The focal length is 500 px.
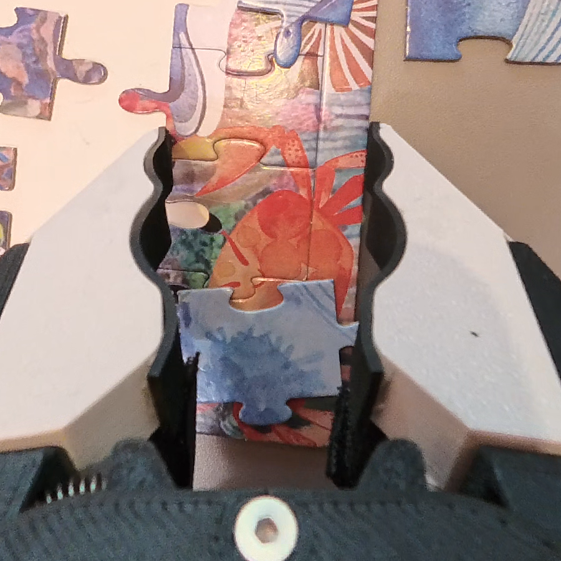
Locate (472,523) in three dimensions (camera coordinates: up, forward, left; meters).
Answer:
(-0.023, 0.056, -0.019)

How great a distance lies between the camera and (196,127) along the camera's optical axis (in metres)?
0.15

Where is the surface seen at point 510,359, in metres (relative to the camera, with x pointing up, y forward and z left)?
(-0.010, 0.074, -0.032)

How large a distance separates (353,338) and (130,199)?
0.273 feet

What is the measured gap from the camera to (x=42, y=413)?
0.222 ft

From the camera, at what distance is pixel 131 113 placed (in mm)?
147

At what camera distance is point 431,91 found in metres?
0.14

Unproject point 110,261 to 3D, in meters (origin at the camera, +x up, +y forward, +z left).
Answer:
(0.004, 0.087, 0.030)

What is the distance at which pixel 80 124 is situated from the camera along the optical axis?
14.8cm

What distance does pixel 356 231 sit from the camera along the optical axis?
15.1 centimetres

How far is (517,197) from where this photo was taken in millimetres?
148

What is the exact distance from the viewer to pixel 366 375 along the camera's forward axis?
0.08 metres

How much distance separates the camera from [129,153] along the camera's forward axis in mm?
114
